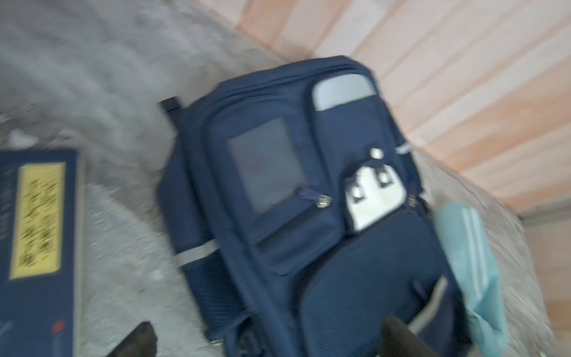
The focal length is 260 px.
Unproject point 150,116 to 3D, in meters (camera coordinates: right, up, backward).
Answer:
(-0.168, 0.071, -0.316)

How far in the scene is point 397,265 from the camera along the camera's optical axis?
1.133 ft

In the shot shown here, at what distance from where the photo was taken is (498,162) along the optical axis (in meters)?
0.671

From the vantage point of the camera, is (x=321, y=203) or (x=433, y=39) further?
(x=433, y=39)

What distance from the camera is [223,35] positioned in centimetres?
43.1

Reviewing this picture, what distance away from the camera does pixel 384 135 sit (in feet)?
1.308

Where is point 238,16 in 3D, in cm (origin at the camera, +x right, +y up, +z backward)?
(-8.6, 27.1, -47.0)

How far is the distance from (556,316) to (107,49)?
1.066 meters

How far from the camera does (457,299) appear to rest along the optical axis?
0.391 metres

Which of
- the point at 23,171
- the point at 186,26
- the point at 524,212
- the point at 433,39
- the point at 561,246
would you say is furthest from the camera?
the point at 524,212

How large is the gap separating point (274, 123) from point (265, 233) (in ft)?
0.377

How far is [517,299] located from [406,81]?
19.78 inches

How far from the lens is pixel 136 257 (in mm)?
256

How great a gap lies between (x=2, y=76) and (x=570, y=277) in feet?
3.704

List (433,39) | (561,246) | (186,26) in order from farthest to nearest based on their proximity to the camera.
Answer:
(561,246) → (433,39) → (186,26)

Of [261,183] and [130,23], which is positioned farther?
[130,23]

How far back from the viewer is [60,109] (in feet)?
0.876

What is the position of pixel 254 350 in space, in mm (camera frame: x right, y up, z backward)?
(-30, -152, -245)

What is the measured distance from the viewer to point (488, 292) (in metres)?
0.463

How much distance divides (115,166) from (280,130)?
184mm

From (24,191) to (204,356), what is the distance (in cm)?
21.8

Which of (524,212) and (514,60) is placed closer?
(514,60)

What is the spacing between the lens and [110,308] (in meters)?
0.231
